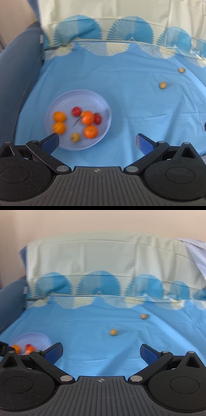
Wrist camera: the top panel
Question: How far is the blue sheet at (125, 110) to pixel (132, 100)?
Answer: 48 mm

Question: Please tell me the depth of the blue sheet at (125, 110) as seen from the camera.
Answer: 364 mm

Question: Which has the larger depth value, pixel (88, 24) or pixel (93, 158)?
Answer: pixel (88, 24)

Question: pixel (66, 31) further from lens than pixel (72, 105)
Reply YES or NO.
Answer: YES

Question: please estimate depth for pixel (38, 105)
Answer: 360 mm

